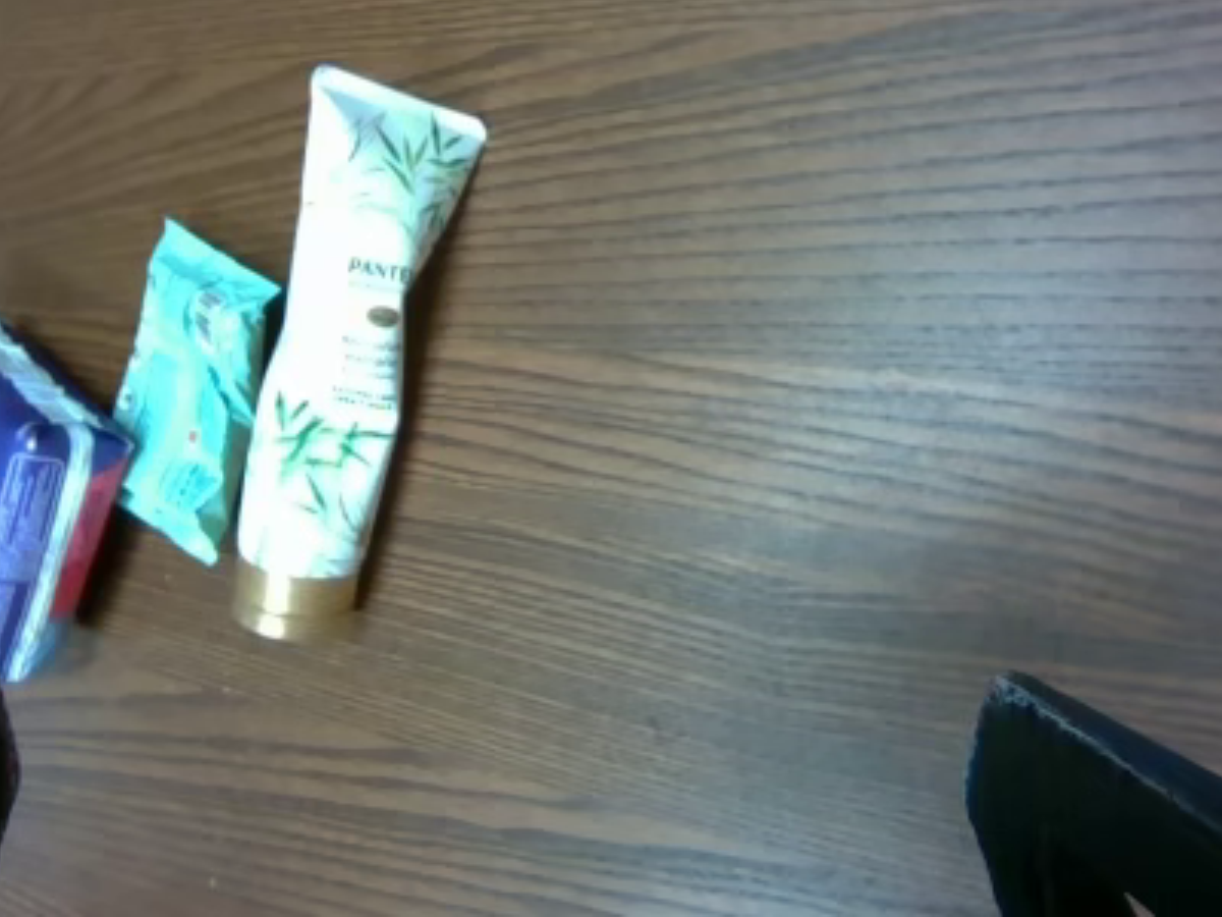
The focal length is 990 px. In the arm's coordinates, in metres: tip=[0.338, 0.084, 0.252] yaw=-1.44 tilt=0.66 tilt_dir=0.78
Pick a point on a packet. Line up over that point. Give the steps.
Packet: at (184, 401)
Going straight down, the gripper lands at: (819, 529)
Error right in the picture ~ -0.256 m
Error up in the picture ~ 0.044 m
Picture right, in the arm's axes = (cos(yaw), sin(yaw)) = (cos(-1.44), sin(-1.44)) = (0.130, -0.991)
Picture up, in the arm's axes = (-sin(yaw), cos(yaw)) = (0.991, 0.130)
Move = error right * picture right + error up * picture up = -0.256 * (0.130, -0.991) + 0.044 * (0.991, 0.130) = (0.010, 0.259) m
Target = tip + move = (0.338, 0.084) + (0.010, 0.259) = (0.348, 0.343) m
Distance to move = sqrt(0.010**2 + 0.259**2) = 0.259 m
Lined up before the move (within 0.02 m)? 0.259 >= 0.02, so no
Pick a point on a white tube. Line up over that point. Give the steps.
White tube: at (389, 148)
Going straight down, the gripper lands at: (819, 529)
Error right in the picture ~ -0.144 m
Error up in the picture ~ 0.136 m
Picture right, in the arm's axes = (cos(yaw), sin(yaw)) = (cos(-1.44), sin(-1.44)) = (0.130, -0.991)
Picture up, in the arm's axes = (-sin(yaw), cos(yaw)) = (0.991, 0.130)
Move = error right * picture right + error up * picture up = -0.144 * (0.130, -0.991) + 0.136 * (0.991, 0.130) = (0.116, 0.160) m
Target = tip + move = (0.338, 0.084) + (0.116, 0.160) = (0.454, 0.244) m
Distance to move = sqrt(0.116**2 + 0.160**2) = 0.198 m
Lined up before the move (within 0.02 m)? 0.198 >= 0.02, so no
